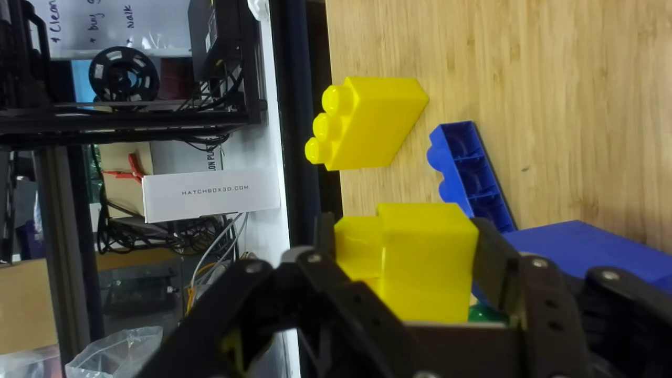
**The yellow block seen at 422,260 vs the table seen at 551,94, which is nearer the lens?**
yellow block

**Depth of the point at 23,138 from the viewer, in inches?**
32.0

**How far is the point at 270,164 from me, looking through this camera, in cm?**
73.0

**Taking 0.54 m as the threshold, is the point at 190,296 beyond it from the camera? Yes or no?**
Yes.

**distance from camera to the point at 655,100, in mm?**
210

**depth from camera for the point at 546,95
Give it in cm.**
26.6

